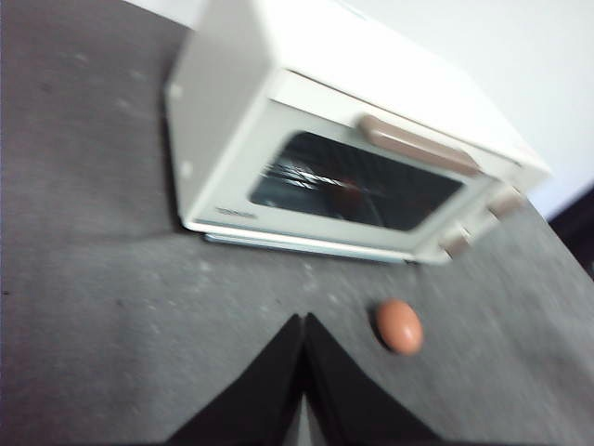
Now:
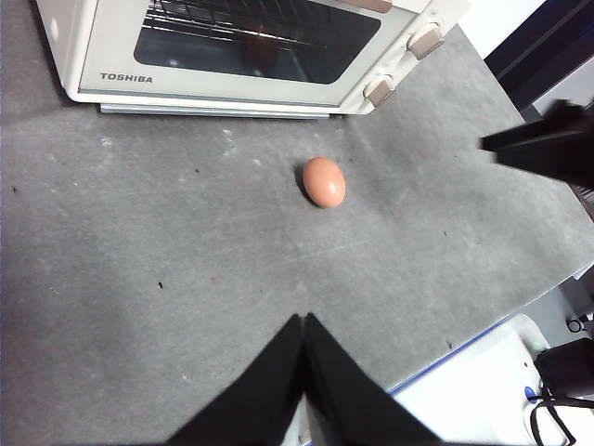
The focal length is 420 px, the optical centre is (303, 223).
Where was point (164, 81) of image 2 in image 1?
[265, 218]
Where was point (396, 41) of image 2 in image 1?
[475, 200]
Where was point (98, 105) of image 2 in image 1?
[203, 234]
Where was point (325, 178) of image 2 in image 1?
[400, 321]
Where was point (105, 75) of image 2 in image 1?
[218, 210]
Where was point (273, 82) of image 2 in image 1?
[353, 225]
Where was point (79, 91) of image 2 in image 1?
[193, 221]
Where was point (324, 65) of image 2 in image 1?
[401, 215]
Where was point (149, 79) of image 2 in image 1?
[253, 216]
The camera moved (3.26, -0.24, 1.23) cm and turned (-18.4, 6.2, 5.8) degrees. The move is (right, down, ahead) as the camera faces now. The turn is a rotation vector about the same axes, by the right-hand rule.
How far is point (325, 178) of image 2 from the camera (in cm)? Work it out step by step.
In image 1: (400, 321)
Lens distortion: small
Without the rotation = (400, 321) rotated by (18.4, -6.2, -5.8) degrees = (354, 176)
Parallax in x = 354 − 325 = 29 px
Pixels from centre = 354 − 303 = 51 px
Depth = (focal length × move right − pixels from centre × move ahead) ÷ parallax = (420 × 3.26 − 51 × 1.23) ÷ 29 = (1369.2 − 62.73) ÷ 29 = 1306.47 ÷ 29 = 45.1 cm
